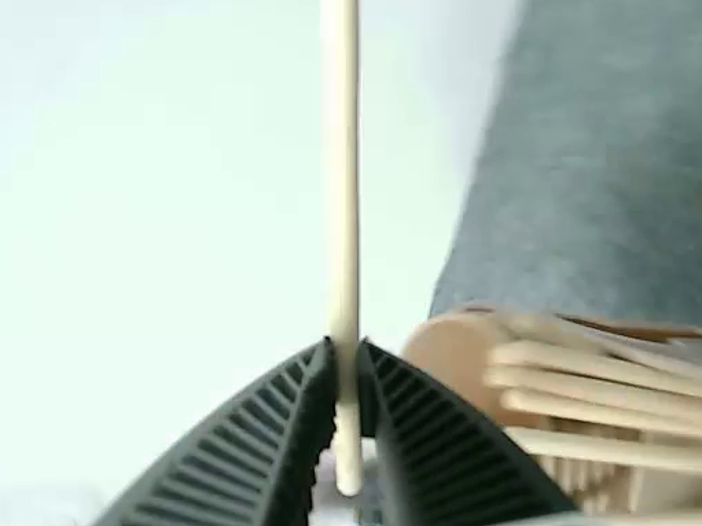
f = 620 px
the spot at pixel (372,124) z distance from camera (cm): 42
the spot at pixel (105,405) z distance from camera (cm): 43
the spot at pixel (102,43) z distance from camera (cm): 34
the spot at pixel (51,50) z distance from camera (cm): 33
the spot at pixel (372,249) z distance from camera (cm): 46
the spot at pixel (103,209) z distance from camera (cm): 38
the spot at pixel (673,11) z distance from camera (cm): 28
